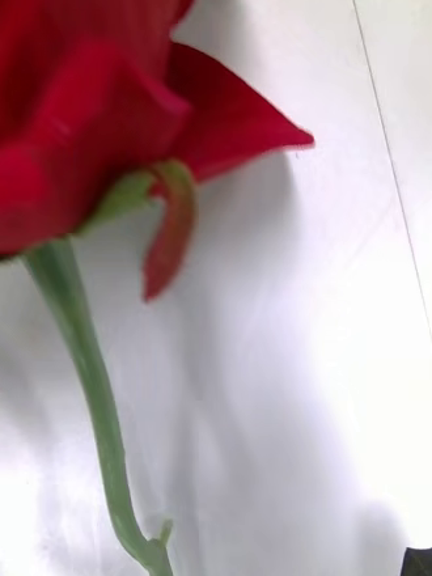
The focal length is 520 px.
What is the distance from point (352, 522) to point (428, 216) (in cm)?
8.1

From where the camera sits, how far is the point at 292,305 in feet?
0.385

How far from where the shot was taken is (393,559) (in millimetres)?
143

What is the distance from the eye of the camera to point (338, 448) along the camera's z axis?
0.425 feet

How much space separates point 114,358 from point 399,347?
6.8cm

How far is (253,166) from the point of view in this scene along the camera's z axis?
0.355ft

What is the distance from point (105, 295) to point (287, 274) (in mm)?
40

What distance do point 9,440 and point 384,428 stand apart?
0.091 m

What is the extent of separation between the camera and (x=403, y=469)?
0.445ft

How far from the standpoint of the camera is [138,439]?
0.116 m

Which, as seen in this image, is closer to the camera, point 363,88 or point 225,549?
point 363,88

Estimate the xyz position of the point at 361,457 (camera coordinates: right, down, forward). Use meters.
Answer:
(0.037, 0.043, 0.132)

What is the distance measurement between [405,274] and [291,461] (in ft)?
0.173

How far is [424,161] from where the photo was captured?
116 mm

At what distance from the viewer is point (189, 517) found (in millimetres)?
125

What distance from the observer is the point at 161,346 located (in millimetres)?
113

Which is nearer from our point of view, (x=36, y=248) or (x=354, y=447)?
(x=36, y=248)

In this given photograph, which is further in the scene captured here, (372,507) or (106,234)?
(372,507)

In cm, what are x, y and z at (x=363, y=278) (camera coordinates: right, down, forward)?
(3.3, -0.2, 12.0)

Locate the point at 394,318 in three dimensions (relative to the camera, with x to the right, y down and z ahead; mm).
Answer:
(42, 7, 124)

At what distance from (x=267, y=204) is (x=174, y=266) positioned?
24 mm
